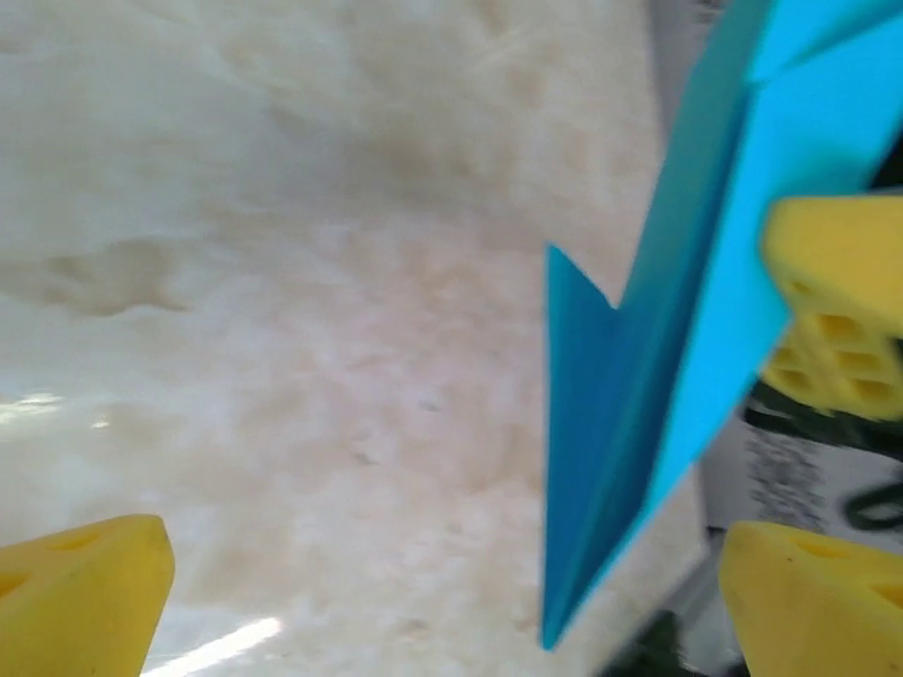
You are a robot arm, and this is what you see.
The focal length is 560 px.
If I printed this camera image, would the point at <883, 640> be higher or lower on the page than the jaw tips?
lower
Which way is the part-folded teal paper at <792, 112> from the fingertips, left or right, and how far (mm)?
right by 73 millimeters
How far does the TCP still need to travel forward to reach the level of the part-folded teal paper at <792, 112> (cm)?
5.8 centimeters
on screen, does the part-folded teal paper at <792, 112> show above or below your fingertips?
above
